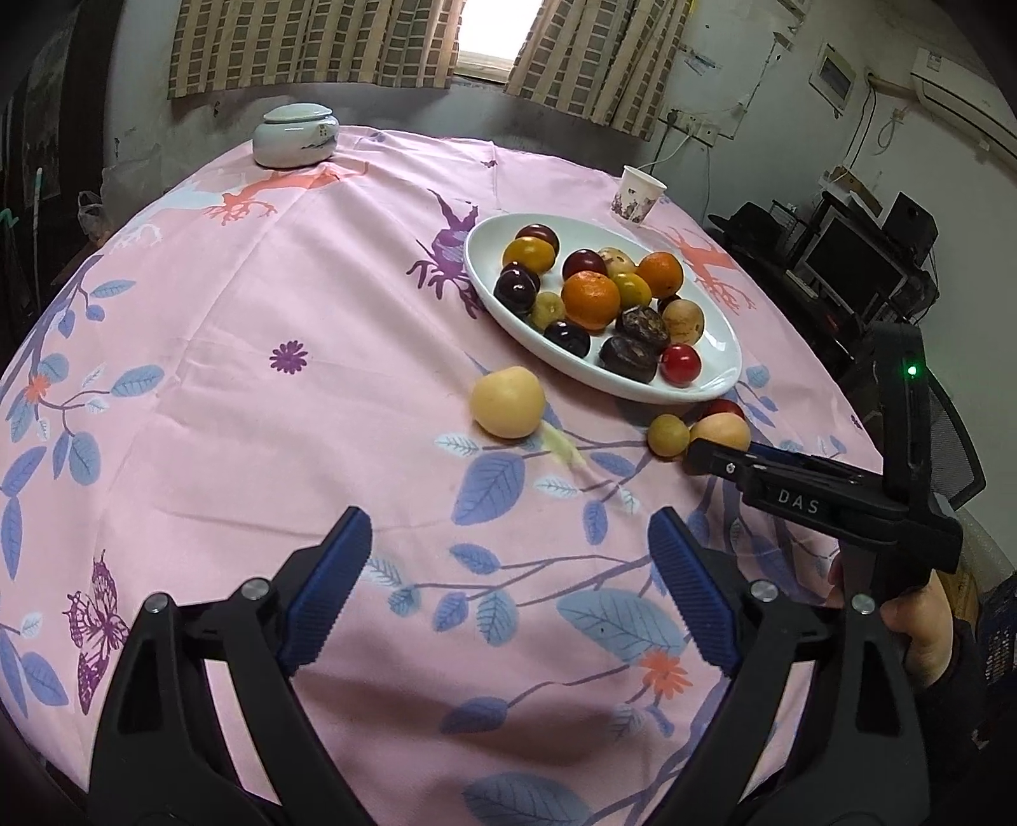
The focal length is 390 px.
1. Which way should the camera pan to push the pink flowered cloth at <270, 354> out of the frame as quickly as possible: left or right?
right
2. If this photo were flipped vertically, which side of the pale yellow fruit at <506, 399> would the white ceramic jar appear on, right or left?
left
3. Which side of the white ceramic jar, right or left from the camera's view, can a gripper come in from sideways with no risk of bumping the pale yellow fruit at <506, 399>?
left
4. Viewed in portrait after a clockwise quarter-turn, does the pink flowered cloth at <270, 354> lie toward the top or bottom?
top
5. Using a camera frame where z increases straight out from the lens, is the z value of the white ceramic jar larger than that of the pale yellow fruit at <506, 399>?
yes
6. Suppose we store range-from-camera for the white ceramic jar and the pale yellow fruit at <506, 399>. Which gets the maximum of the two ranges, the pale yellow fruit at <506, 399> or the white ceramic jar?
the white ceramic jar
